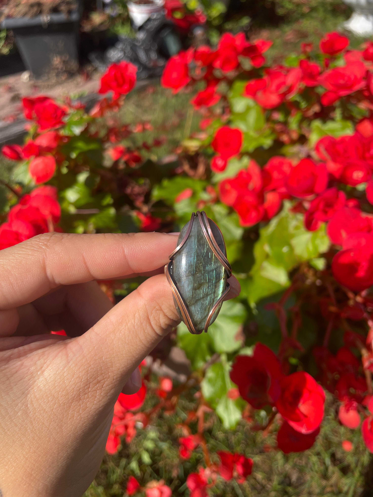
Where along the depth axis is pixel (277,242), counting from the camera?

0.313 metres

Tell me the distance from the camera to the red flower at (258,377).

0.263 metres

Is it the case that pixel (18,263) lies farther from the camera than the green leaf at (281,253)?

no

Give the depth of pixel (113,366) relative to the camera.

0.201 metres

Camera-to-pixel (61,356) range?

0.196 metres

